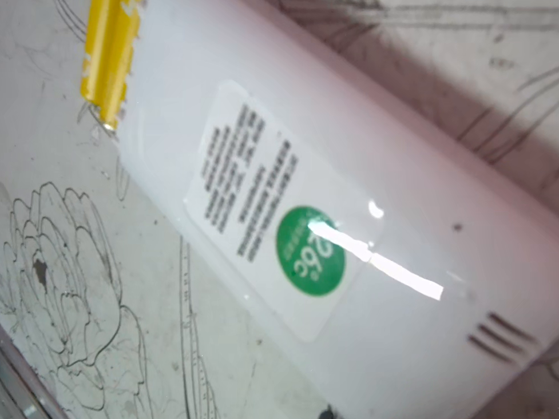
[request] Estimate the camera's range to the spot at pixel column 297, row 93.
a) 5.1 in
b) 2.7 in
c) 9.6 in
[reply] b
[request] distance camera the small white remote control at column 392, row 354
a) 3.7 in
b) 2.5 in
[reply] b
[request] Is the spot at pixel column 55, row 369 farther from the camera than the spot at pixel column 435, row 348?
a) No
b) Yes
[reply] b
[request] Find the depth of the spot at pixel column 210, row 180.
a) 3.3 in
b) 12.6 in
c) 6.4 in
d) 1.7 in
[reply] a
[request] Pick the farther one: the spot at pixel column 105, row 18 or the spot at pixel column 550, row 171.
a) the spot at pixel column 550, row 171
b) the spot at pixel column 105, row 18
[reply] b
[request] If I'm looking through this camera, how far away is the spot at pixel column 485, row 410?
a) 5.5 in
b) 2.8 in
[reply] b
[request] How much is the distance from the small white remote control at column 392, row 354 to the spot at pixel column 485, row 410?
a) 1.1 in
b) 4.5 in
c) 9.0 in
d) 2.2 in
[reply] a
